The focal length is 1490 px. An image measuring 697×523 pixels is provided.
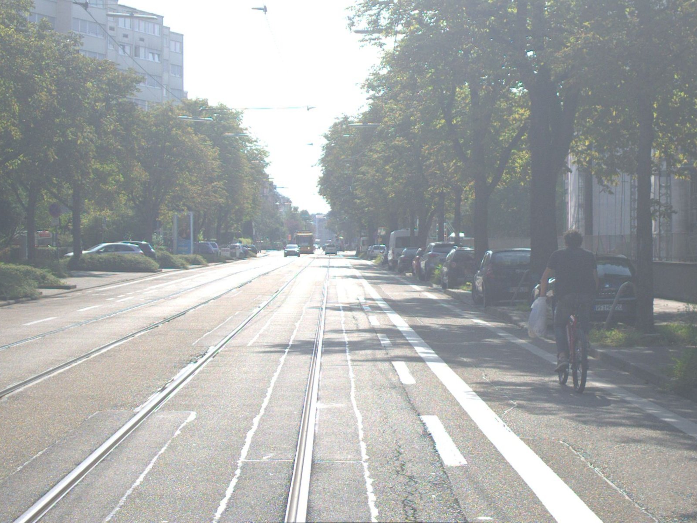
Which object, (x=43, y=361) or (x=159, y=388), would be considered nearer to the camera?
(x=159, y=388)

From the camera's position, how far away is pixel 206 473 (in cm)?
981

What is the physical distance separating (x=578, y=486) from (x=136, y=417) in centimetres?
474

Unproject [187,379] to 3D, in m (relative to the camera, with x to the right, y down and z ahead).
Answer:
(-1.78, 1.31, 16.62)

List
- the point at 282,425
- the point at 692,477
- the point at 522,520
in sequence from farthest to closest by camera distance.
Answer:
1. the point at 282,425
2. the point at 692,477
3. the point at 522,520

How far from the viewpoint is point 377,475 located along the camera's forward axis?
9.80 meters

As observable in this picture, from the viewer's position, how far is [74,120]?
51.6 metres

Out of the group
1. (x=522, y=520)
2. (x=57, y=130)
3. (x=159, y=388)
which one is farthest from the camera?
(x=57, y=130)

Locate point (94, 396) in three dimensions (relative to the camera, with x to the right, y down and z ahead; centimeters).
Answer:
(-246, 130, 1450)

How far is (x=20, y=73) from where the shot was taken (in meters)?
41.0

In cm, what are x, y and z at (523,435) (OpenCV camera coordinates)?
(141, 139, 1202)

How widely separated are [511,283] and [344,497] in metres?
29.4

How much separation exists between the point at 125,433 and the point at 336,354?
8.75 meters

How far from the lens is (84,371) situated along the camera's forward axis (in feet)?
57.1

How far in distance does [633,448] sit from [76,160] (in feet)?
166

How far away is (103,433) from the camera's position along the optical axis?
38.9 ft

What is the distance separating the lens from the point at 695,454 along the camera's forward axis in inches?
442

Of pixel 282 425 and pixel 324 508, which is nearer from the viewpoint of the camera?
pixel 324 508

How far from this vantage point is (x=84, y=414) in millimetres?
12956

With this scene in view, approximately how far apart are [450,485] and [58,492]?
2407mm

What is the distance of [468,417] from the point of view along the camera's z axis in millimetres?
13055

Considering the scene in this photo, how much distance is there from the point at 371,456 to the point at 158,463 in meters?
1.53

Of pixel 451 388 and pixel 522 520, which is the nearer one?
pixel 522 520
